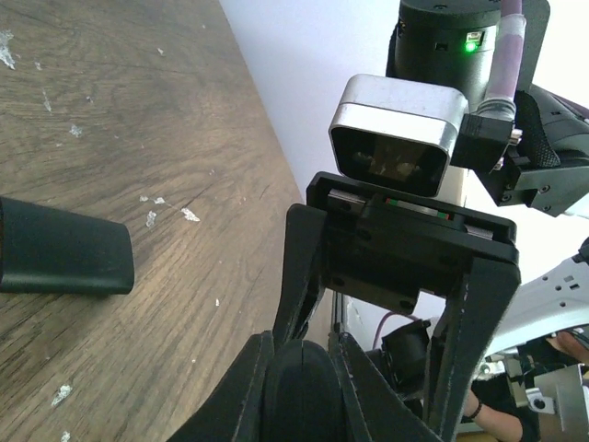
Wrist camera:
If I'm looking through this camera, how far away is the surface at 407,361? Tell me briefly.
Maybe 18.4 in.
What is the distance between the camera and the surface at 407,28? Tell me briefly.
Depth: 7.1 in.
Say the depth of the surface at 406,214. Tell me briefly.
I'd say 6.6 in.
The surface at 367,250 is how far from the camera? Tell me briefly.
I'd say 7.2 in.
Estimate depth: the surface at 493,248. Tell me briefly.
It's 6.0 in away.
